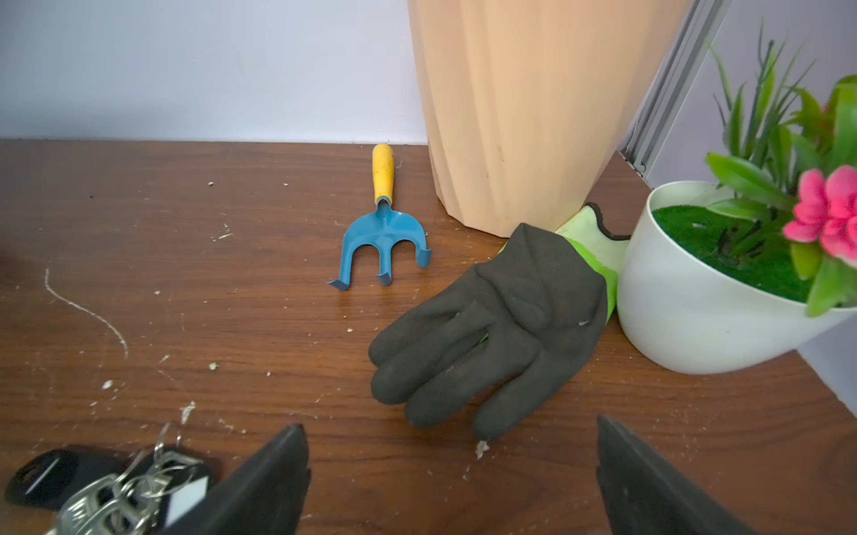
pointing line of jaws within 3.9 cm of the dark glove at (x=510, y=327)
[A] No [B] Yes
A

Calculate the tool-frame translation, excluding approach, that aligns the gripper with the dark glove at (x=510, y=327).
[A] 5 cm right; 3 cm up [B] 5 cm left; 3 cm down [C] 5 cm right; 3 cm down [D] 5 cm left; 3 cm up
C

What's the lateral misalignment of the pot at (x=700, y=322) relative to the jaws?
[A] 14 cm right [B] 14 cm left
A

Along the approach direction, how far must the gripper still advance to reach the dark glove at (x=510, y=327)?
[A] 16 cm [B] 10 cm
B

